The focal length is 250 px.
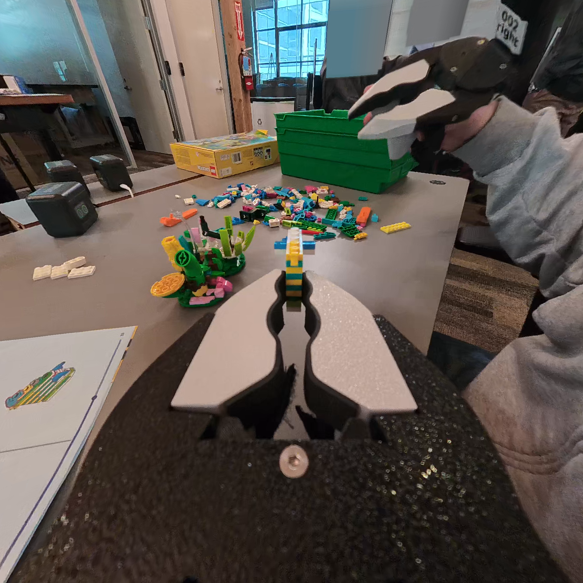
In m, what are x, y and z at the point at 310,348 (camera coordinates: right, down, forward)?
(0.006, 0.019, 0.081)

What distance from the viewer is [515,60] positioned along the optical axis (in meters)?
0.23

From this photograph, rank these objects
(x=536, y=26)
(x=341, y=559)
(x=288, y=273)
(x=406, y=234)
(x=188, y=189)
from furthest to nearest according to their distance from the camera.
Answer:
1. (x=188, y=189)
2. (x=406, y=234)
3. (x=536, y=26)
4. (x=288, y=273)
5. (x=341, y=559)

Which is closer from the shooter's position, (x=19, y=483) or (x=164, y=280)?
(x=19, y=483)

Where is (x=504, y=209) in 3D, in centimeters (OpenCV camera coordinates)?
(25.8, -9.9, 29.7)

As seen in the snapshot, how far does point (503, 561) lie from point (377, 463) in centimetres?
2.1

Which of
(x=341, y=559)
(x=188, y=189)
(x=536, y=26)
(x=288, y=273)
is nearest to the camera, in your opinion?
(x=341, y=559)

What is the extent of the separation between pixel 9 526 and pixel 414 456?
19.2cm

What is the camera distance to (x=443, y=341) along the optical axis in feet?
1.22

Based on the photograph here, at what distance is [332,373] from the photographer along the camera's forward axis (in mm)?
72

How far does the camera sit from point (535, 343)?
0.23 meters

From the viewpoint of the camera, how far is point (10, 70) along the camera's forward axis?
2.43 metres

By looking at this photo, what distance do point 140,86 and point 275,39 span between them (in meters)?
2.79

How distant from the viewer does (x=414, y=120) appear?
0.24 metres

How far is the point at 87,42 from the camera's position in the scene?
2737 mm

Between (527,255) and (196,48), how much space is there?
5406mm

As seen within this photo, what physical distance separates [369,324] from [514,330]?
1504mm

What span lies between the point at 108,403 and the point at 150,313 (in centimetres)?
9.1

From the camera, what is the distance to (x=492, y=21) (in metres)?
3.96

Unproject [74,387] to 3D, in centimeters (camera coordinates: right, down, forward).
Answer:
(-16.0, 7.0, 18.0)

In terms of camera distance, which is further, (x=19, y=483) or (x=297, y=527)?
(x=19, y=483)

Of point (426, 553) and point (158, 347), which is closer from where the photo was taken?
point (426, 553)

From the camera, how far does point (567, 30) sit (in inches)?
42.56
